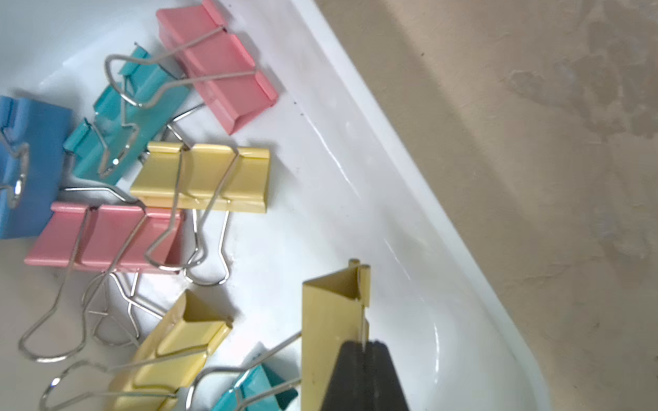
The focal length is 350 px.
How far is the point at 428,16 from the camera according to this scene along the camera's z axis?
0.17 m

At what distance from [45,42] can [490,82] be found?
0.20 meters

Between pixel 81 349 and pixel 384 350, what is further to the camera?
pixel 81 349

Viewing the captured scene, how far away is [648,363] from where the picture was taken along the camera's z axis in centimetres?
19.1

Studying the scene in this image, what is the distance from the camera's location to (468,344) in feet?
0.60

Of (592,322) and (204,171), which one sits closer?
(204,171)

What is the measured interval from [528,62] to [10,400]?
254mm

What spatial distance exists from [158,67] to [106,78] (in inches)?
1.23

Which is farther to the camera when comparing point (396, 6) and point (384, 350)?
point (396, 6)

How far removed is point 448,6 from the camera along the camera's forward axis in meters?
0.17

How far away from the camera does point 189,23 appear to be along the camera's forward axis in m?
0.15

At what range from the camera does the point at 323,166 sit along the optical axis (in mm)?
172

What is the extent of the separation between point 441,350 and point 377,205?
0.08 meters

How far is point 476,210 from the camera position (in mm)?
178

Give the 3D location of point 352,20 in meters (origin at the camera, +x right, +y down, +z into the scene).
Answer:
(0.012, -0.085, 0.166)

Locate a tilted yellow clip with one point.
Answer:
(334, 343)

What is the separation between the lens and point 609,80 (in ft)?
0.57

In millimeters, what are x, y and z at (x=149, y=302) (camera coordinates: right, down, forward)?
(-80, 40, 175)
